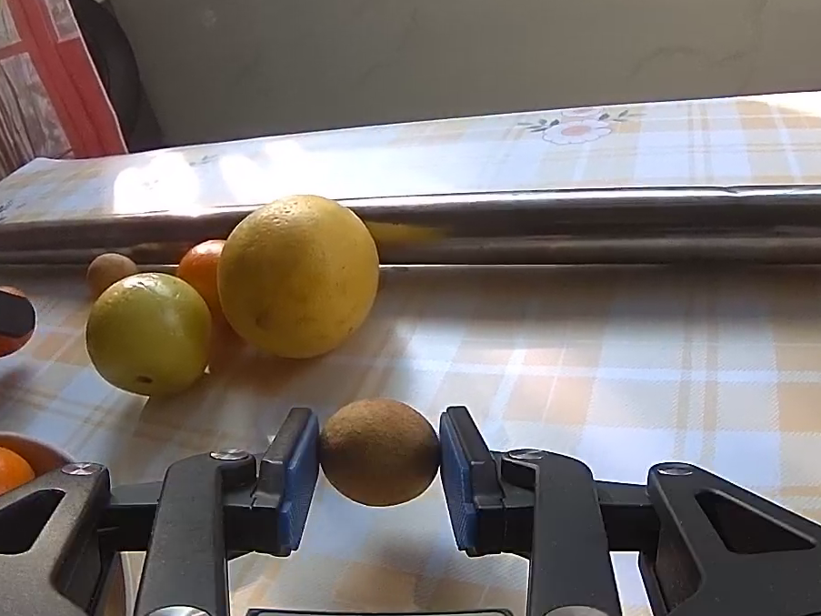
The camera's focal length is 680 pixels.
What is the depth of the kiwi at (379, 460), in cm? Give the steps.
Actual size ≈ 2.2 cm
Edges: (379, 398), (379, 506)
Size in pixels = 506 - 398 = 108 px
Depth = focal length · actual size / size in pixels = 680 · 2.2 / 108 = 13.9 cm
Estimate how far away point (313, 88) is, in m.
1.577
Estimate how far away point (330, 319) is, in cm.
22.4
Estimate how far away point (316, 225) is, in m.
0.227
